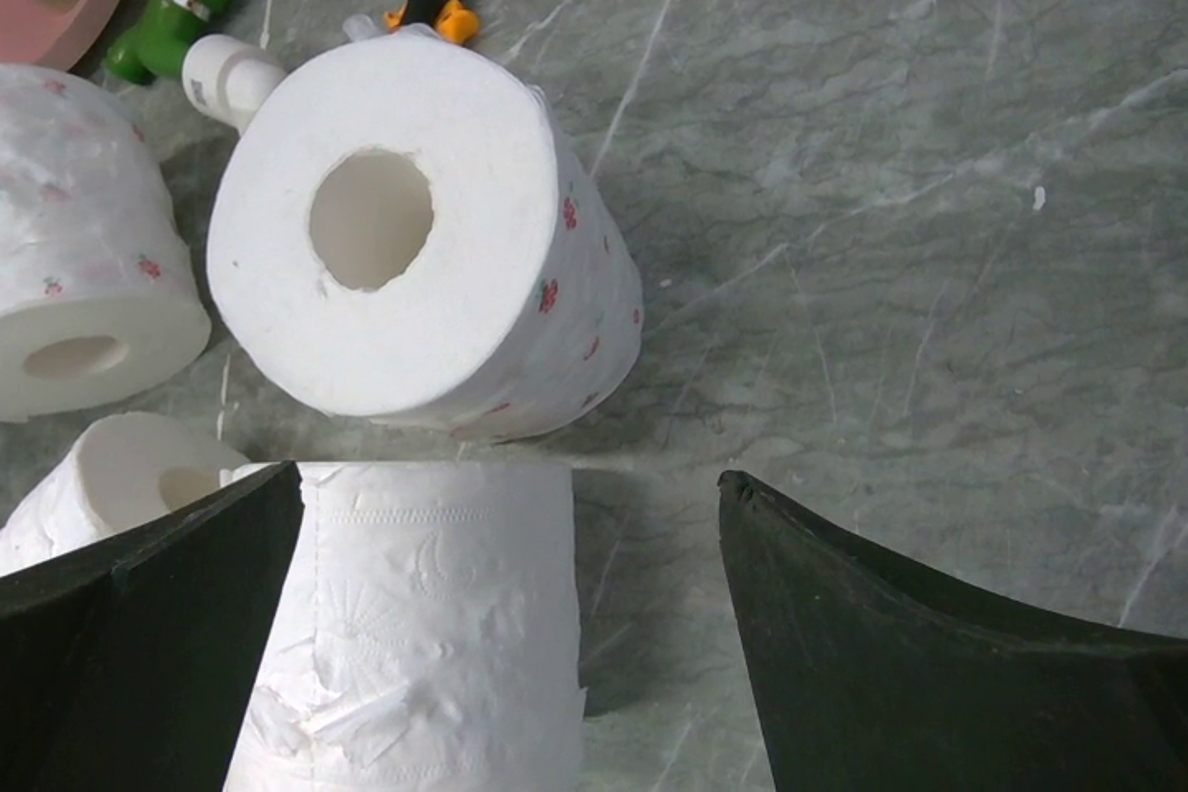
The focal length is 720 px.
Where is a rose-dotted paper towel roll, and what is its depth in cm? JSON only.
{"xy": [53, 317], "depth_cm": 27.5}
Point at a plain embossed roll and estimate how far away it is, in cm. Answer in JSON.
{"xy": [418, 697], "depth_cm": 18.8}
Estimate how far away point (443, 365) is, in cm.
18.3
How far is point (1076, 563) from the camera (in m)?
0.228
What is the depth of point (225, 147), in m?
0.366
